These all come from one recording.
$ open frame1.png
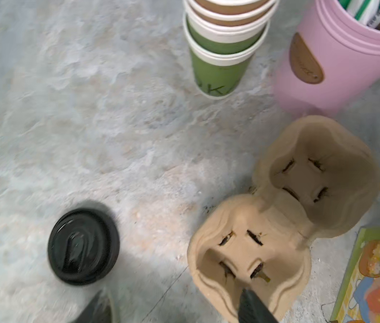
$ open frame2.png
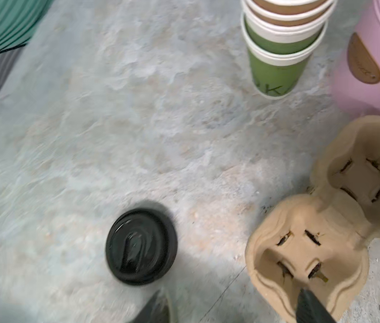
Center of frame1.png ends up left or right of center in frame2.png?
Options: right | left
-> right
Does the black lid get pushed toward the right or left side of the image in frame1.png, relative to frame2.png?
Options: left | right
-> left
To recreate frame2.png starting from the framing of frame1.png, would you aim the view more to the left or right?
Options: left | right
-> left
